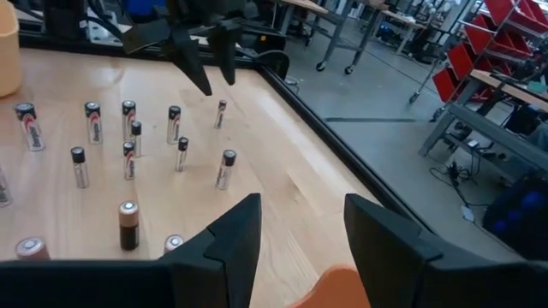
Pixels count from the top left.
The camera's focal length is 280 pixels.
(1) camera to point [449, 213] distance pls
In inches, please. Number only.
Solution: 67.8
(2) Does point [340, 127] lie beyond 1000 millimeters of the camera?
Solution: yes
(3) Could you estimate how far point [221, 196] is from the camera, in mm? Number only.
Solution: 296
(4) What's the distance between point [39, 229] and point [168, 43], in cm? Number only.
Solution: 22.6
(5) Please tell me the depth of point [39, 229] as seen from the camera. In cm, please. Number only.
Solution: 21.3
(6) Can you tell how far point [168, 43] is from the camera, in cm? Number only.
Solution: 32.2
